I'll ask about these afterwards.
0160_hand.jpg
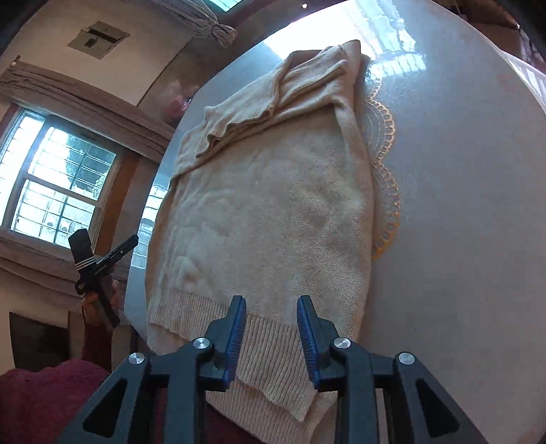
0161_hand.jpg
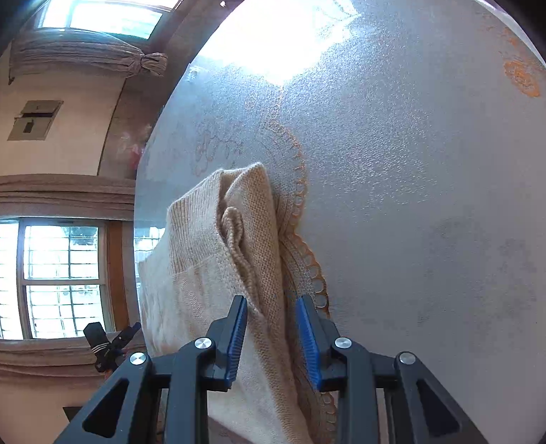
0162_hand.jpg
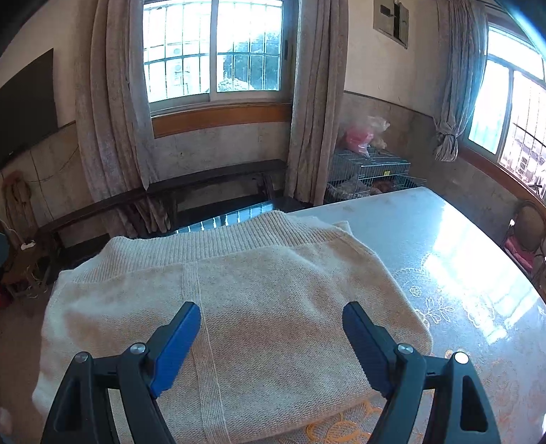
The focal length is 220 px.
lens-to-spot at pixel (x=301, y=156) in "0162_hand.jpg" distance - 1.52 meters
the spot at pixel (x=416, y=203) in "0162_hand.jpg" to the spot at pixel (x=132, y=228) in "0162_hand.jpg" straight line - 1.67 meters
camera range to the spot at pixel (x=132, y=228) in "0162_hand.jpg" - 1.36 meters
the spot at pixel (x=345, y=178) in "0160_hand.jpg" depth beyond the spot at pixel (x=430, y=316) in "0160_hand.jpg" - 0.07 meters
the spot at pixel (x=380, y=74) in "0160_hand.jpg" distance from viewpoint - 0.19 meters
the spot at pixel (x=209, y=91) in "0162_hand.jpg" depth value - 1.16 meters
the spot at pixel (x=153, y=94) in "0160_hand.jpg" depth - 1.67 meters
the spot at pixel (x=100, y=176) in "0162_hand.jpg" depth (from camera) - 1.08 meters
